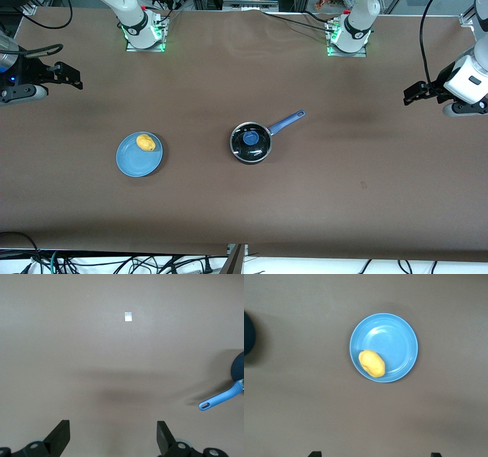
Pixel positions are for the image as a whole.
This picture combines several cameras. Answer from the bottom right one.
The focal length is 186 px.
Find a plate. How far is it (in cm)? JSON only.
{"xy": [394, 341], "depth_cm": 55.4}
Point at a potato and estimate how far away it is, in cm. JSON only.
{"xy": [372, 364], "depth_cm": 51.6}
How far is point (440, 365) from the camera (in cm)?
57.3
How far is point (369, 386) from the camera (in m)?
0.597
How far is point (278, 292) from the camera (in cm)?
53.6
